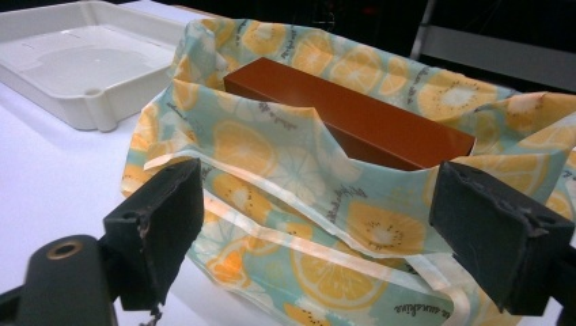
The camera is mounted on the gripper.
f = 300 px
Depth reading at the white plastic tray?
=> about 15.0 in
